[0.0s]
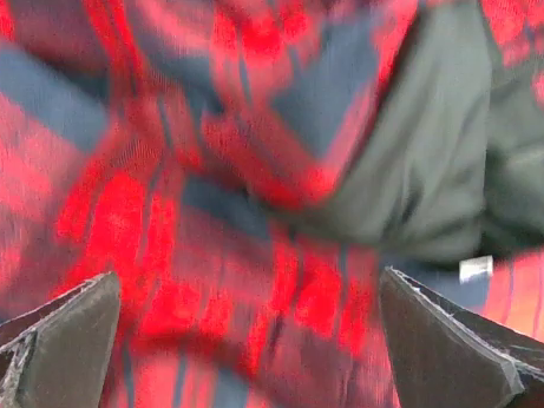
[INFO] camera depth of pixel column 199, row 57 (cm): 18
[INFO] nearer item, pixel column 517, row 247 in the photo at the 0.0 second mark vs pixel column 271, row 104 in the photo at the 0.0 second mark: pixel column 271, row 104 in the photo at the 0.0 second mark
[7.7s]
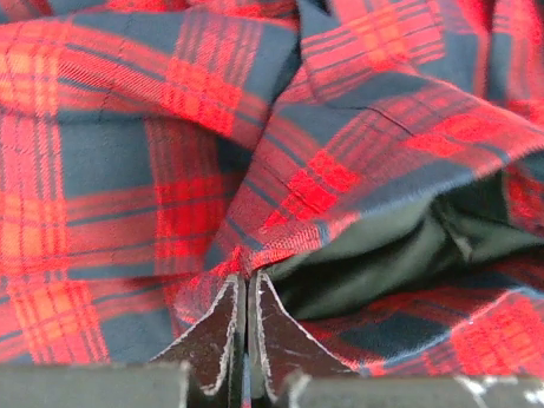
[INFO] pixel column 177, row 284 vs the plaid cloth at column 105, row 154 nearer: plaid cloth at column 105, row 154
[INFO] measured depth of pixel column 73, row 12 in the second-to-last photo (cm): 18
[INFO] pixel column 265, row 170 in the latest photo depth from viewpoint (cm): 20
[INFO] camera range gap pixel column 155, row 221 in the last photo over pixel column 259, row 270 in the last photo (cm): 9
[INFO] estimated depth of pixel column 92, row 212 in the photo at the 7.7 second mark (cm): 21
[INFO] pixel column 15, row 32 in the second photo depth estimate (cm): 19
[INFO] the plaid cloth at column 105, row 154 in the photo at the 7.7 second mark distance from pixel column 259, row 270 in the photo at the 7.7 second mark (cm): 11
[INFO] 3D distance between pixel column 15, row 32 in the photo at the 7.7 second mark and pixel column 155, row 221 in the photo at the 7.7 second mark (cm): 10
